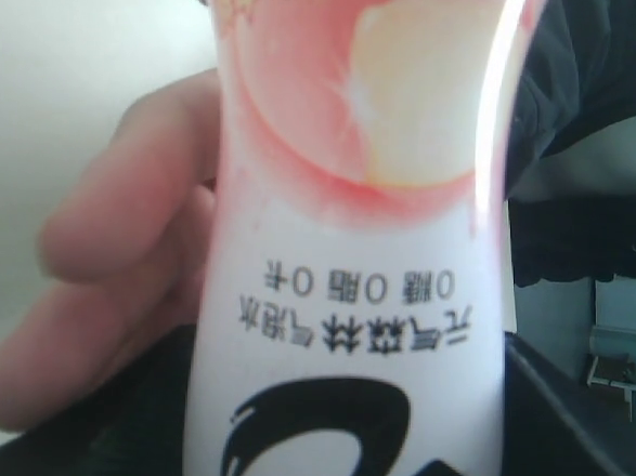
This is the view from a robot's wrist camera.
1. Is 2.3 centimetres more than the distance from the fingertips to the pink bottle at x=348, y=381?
no
